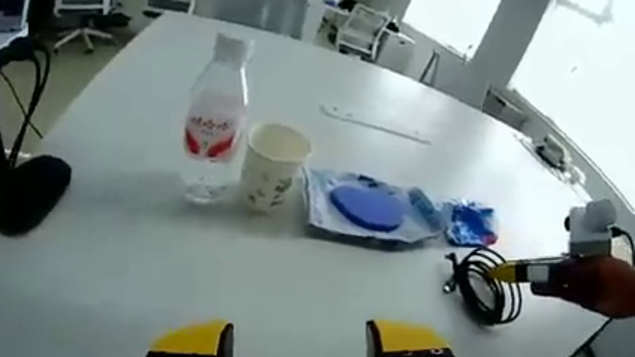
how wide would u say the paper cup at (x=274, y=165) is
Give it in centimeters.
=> About 5.5cm.
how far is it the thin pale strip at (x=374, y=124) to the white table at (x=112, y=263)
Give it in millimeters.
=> Roughly 574mm.
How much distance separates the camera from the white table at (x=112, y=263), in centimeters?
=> The depth is 23.1cm.
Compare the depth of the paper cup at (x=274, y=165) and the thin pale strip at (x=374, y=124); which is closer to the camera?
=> The paper cup.
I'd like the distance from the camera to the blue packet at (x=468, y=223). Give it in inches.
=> I'd say 18.6in.
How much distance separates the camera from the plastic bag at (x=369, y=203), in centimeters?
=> Depth: 40.2cm.
